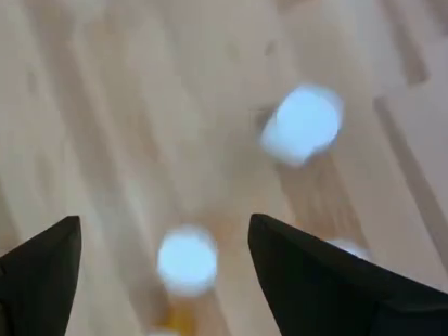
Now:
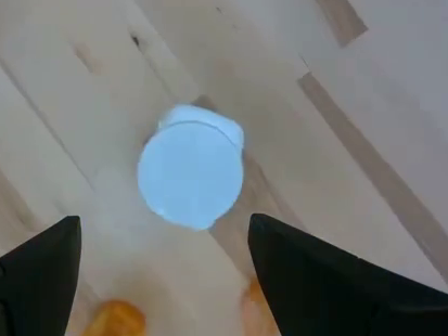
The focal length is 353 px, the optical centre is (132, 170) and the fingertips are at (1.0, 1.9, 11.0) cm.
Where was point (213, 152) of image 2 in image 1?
[318, 114]
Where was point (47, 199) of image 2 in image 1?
[172, 140]
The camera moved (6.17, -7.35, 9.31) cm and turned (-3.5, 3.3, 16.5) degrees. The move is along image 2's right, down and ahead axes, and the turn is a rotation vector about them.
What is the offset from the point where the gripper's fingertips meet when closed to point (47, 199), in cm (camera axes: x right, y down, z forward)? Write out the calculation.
In image 1: (172, 140)
Lens distortion: small
With the camera's turn undone = (172, 140) rotated by (3.5, -3.3, -16.5) degrees = (139, 111)
Parallax in x = 139 − 47 = 92 px
Pixels from centre = 139 − 132 = 7 px
Depth = (focal length × move right − pixels from centre × move ahead) ÷ parallax = (353 × 6.17 − 7 × 9.31) ÷ 92 = (2178.01 − 65.17) ÷ 92 = 2112.84 ÷ 92 = 23.0 cm
Right of the camera = (x − centre x) × depth ÷ focal length = (47 − 132) × 23.0 ÷ 353 = -5.5 cm
Down from the camera = (y − centre y) × depth ÷ focal length = (199 − 170) × 23.0 ÷ 353 = 1.9 cm
Offset = (right, down, depth) − fingertips = (-5.5, 1.9, 23.0) − (1.0, 1.9, 11.0) = (-6.5, 0.0, 12.0) cm
Between the fingers? no
